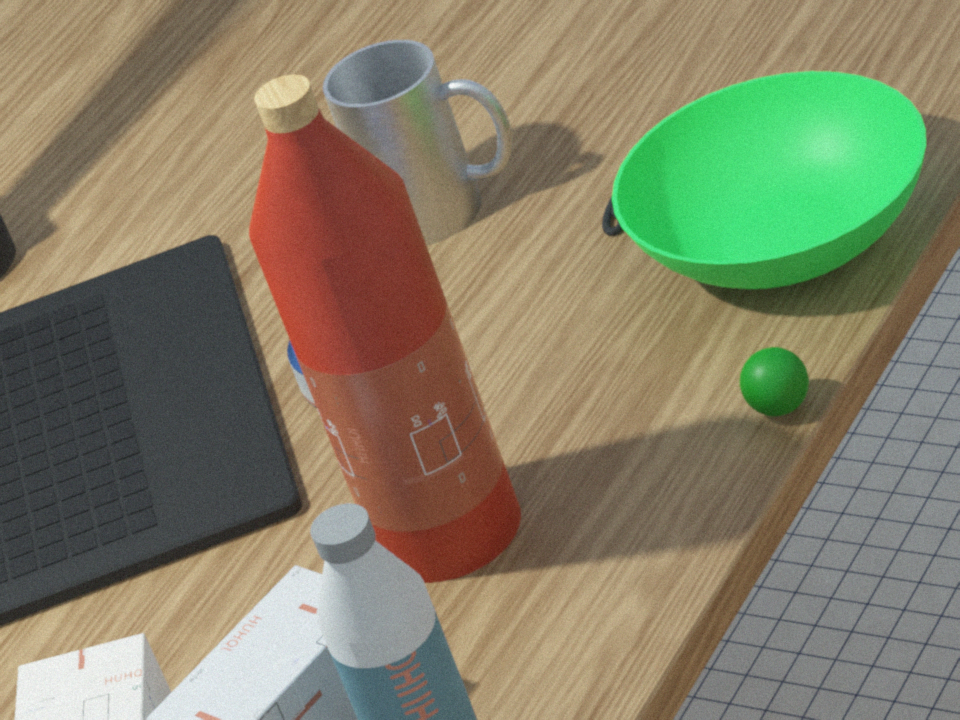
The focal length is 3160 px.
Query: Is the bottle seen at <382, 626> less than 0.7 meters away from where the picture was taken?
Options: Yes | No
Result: No
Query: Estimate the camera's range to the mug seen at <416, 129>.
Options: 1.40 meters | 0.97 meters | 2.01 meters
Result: 2.01 meters
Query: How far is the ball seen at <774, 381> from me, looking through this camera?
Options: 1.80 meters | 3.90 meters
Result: 1.80 meters
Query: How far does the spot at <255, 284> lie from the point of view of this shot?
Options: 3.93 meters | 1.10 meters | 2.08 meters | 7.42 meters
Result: 2.08 meters
